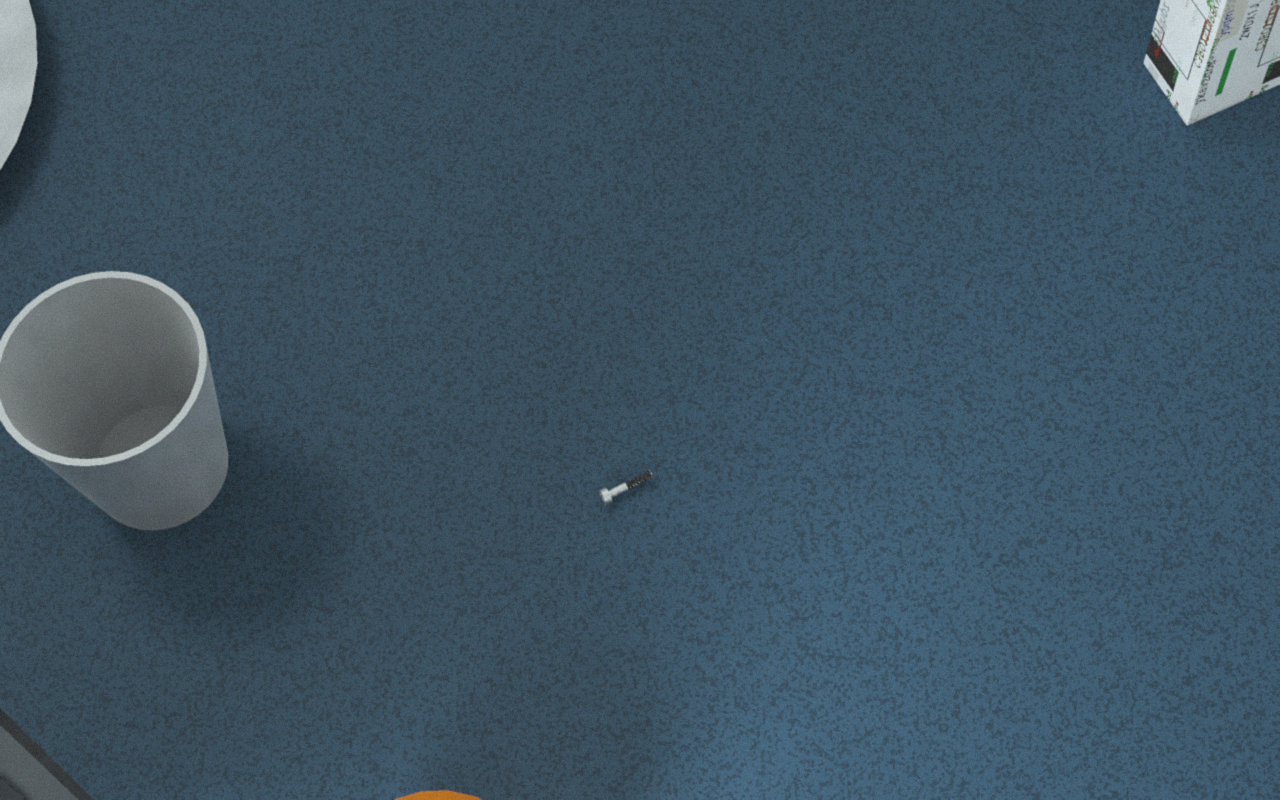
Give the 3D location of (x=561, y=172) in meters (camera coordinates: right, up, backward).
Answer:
(-0.037, 0.108, -1.045)

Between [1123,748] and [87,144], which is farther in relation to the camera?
[87,144]

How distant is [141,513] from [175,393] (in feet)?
0.21

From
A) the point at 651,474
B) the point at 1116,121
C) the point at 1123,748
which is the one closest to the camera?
the point at 1123,748

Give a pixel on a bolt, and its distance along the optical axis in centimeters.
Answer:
(623, 487), 96.7 centimeters

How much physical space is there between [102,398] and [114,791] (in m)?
0.17

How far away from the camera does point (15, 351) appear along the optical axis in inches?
35.93

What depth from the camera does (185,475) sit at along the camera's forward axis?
0.93 metres

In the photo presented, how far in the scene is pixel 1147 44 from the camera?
41.69 inches

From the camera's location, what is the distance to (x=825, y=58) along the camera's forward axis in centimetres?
106.5

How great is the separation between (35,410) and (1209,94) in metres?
0.55

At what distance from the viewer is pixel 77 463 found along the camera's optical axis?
0.88 metres

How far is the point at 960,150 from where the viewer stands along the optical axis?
1039mm

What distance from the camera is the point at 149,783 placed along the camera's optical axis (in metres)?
0.93

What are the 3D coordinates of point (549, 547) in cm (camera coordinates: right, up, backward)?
(-4.0, -6.4, -96.2)

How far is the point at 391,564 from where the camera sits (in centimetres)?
96.3

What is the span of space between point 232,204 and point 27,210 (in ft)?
0.32

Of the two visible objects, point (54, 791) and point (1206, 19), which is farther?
point (1206, 19)
